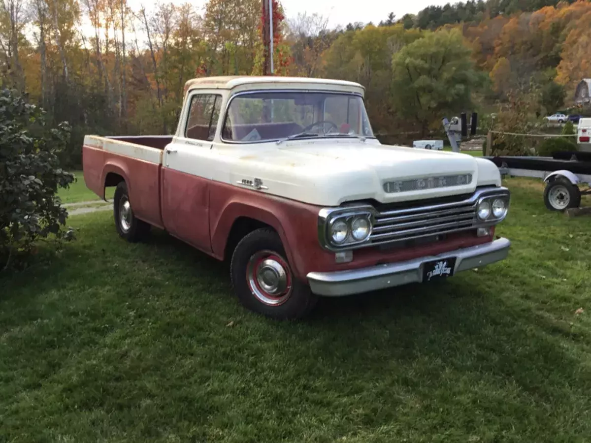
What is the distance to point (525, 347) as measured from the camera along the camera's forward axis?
387 centimetres

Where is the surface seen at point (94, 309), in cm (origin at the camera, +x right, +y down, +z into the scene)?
(-178, 78, 446)

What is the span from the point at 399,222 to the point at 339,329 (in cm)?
99

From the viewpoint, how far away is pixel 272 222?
3914mm

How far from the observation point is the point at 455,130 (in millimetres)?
9328

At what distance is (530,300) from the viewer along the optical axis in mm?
4836

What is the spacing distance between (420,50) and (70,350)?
50.4 meters

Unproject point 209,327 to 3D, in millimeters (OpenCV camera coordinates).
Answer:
(-714, 872, 4164)

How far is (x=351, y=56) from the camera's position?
5700 centimetres

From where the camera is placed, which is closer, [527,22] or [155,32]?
[155,32]

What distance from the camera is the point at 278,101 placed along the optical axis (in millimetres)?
4930

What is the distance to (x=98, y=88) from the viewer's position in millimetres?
33875

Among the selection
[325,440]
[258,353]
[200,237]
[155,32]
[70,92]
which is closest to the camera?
[325,440]

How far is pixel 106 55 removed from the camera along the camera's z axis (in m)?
41.7

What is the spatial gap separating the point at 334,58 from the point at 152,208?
50061 mm

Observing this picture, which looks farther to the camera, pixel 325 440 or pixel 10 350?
pixel 10 350

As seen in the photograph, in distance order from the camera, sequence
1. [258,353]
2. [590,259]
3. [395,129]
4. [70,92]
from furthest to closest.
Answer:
[395,129] > [70,92] > [590,259] > [258,353]

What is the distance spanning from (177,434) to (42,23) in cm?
4096

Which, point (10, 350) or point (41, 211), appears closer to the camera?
point (10, 350)

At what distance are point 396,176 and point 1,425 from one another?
3.06 metres

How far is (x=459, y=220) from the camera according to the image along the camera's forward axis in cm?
428

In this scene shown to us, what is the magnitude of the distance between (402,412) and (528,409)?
2.59ft

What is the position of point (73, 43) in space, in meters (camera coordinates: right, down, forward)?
(-16.98, -13.66, 38.59)
